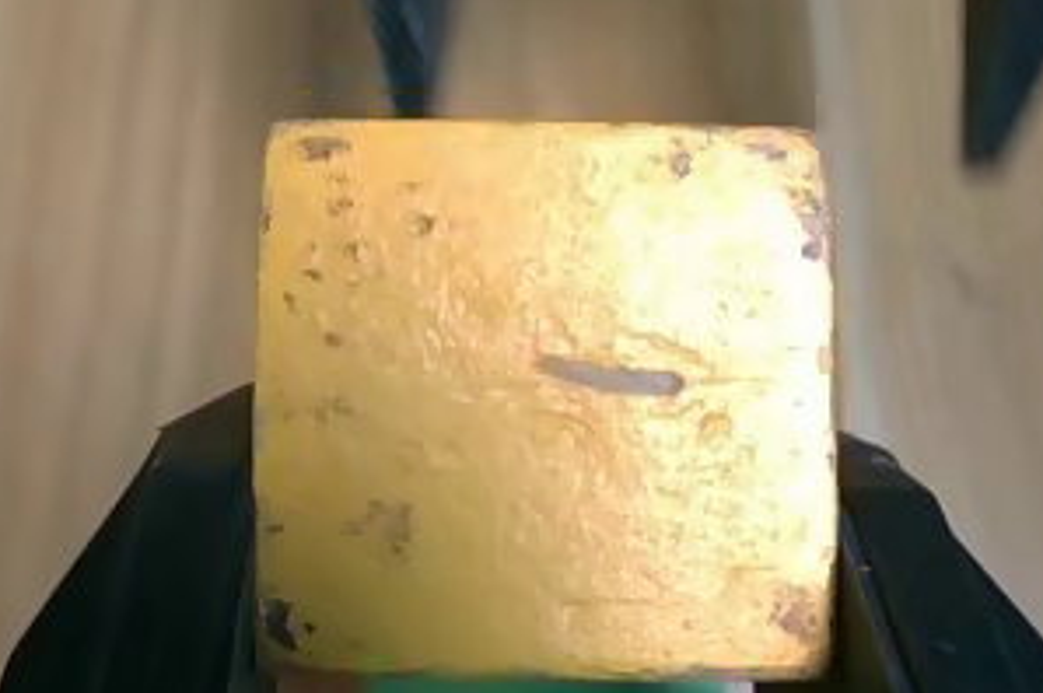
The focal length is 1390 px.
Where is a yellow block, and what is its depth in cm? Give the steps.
Pixel: (544, 428)
Edges: (257, 400), (827, 400)
Span in pixels = 827 - 257 = 570 px
True span ≈ 4.2 cm
Distance = focal length × true span / span in pixels = 1390 × 4.2 / 570 = 10.2 cm
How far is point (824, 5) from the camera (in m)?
0.29
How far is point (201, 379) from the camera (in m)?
0.26
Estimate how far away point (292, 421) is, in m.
0.10
